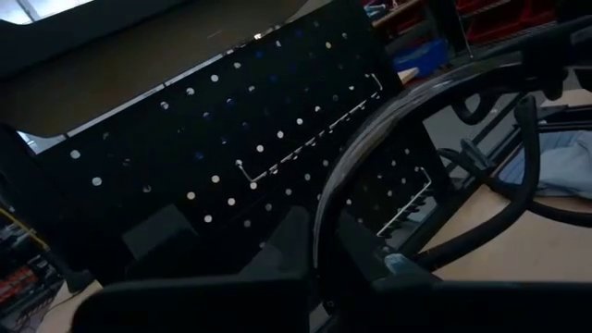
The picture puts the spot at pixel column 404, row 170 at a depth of 0.449 m.
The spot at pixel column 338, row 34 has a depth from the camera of 0.410 m.
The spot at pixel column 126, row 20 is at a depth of 0.227 m.
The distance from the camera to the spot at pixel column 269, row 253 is 0.071 m.
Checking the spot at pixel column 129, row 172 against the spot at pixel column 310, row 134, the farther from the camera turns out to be the spot at pixel column 310, row 134.
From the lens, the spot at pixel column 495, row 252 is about 0.368 m away.
